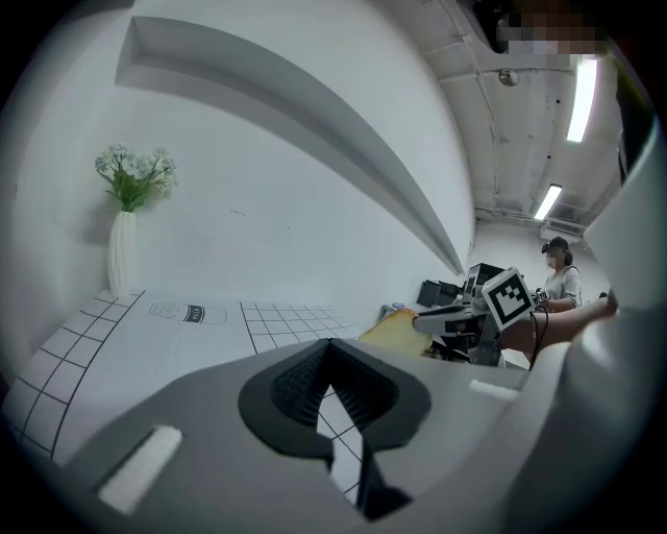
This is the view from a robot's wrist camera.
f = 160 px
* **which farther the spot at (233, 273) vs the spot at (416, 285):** the spot at (416, 285)
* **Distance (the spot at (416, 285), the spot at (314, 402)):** 62.5 inches
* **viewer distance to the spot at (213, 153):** 12.9 inches
